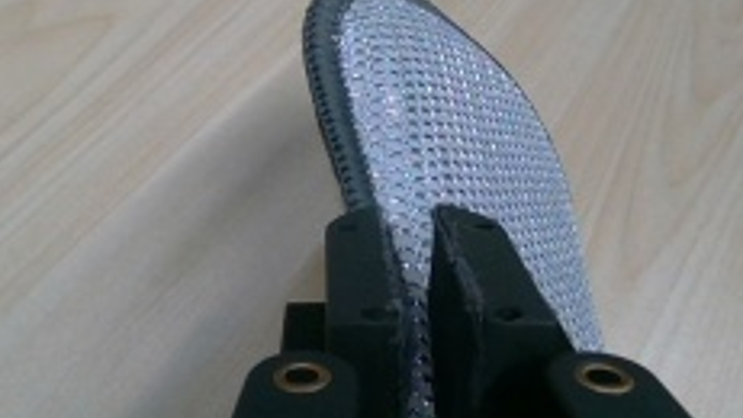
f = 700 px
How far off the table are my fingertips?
56 millimeters
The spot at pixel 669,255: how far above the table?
0 millimeters
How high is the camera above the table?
152 millimeters
